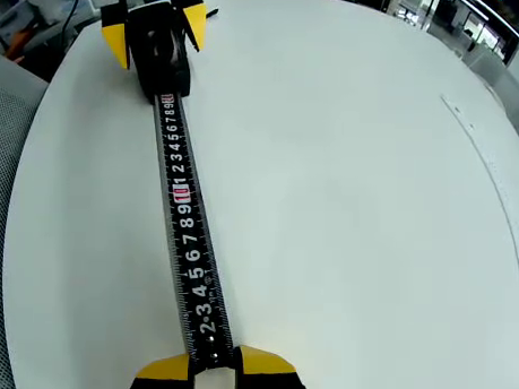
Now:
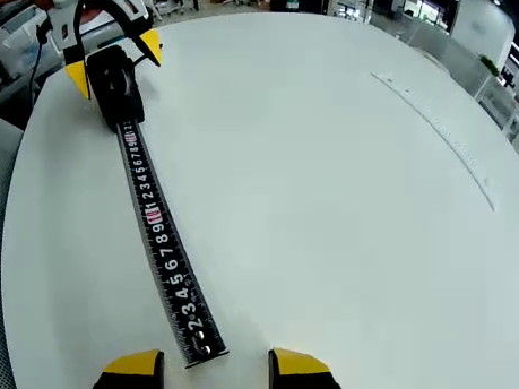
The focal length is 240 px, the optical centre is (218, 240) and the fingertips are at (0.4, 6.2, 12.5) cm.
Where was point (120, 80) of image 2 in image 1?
[167, 45]
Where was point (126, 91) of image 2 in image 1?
[172, 57]
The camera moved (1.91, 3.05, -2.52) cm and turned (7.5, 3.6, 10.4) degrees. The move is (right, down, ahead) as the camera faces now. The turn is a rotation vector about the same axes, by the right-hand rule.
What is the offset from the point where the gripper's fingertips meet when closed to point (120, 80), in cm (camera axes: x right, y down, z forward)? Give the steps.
In image 1: (167, 45)
Lens distortion: large, but it mostly cancels out here
With the camera's turn undone = (167, 45) rotated by (-7.5, -3.6, -10.4) degrees = (127, 102)
Parallax in y = 102 - 80 = 22 px
Pixels from centre = 102 - 240 = -138 px
Depth = (focal length * move down - pixels from centre * move ahead) / parallax = (240 * 3.05 - (-138) * (-2.52)) / 22 = (732 - 347.76) / 22 = 384.24 / 22 = 17.5 cm
Right of the camera: about -9.3 cm
Down from the camera: about -15.0 cm
From the fingertips = (right, down, depth) - fingertips = (-9.3, -15.0, 17.5) - (0.4, 6.2, 12.5) = (-9.7, -21.2, 5.0) cm
Between the fingers? no
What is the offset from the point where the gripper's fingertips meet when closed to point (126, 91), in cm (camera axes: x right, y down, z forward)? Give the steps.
In image 1: (172, 57)
Lens distortion: large, but it mostly cancels out here
With the camera's turn undone = (172, 57) rotated by (-7.5, -3.6, -10.4) degrees = (133, 111)
Parallax in y = 111 - 91 = 20 px
Pixels from centre = 111 - 240 = -129 px
Depth = (focal length * move down - pixels from centre * move ahead) / parallax = (240 * 3.05 - (-129) * (-2.52)) / 20 = (732 - 325.08) / 20 = 406.92 / 20 = 20.3 cm
Right of the camera: about -9.8 cm
Down from the camera: about -15.7 cm
From the fingertips = (right, down, depth) - fingertips = (-9.8, -15.7, 20.3) - (0.4, 6.2, 12.5) = (-10.2, -21.9, 7.8) cm
Between the fingers? no
